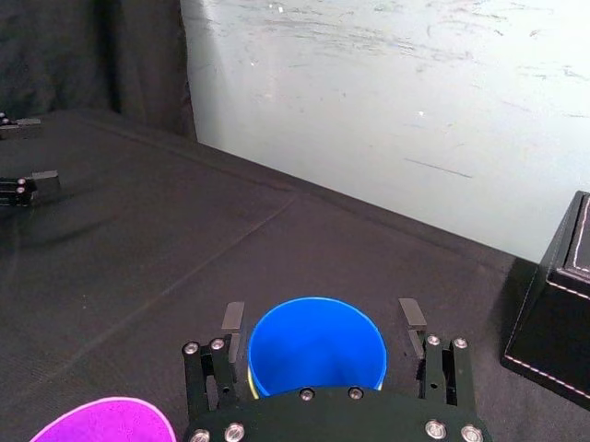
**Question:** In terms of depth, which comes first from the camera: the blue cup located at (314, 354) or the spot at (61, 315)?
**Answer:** the blue cup located at (314, 354)

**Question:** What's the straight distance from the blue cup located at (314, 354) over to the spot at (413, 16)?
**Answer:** 57.2 cm

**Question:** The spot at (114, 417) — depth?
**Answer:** 16.0 cm

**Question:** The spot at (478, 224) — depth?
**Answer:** 64.8 cm

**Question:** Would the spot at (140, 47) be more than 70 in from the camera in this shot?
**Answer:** no

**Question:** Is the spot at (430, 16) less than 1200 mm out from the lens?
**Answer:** yes

